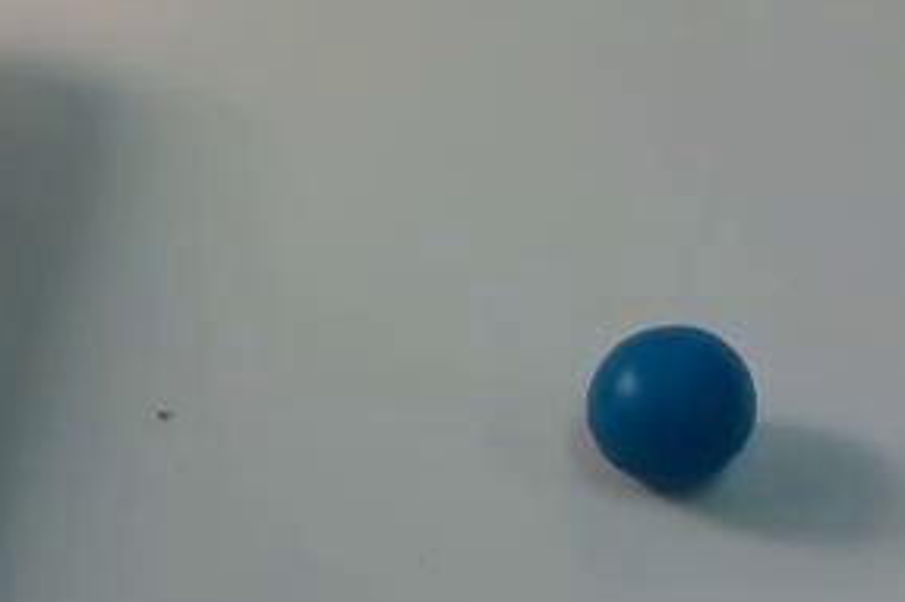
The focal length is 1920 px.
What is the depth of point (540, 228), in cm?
58.7
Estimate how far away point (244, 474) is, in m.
0.518
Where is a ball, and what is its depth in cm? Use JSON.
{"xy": [676, 408], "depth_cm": 49.0}
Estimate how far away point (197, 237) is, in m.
0.581
